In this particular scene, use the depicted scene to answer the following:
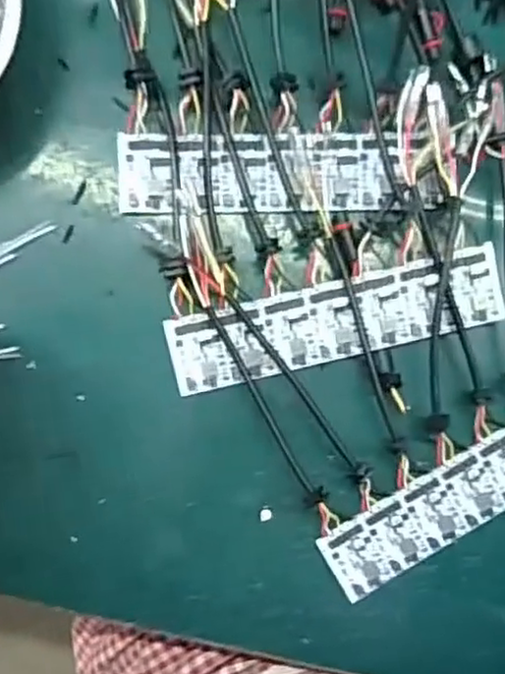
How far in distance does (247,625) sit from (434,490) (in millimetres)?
127

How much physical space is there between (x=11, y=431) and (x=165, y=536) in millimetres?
99

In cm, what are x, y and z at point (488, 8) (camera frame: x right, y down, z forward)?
(12.5, -16.9, 38.8)

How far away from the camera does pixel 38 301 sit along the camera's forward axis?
14.45 inches

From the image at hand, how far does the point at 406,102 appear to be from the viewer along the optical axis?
356 millimetres

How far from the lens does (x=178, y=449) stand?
0.36m

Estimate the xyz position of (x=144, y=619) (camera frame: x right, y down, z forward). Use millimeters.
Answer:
(-59, 155, 352)

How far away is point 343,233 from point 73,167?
145 millimetres

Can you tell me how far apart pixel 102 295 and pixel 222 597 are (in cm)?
17.4

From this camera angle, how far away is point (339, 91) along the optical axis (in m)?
0.37

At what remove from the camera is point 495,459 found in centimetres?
36.3

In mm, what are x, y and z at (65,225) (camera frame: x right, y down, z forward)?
(-97, -54, 372)

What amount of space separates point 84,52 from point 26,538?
25.4cm

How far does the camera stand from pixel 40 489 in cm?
35.8

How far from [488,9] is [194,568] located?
33.6cm

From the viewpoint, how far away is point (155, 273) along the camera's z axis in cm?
36.7

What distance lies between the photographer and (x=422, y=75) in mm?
355

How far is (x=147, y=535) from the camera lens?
0.35 metres
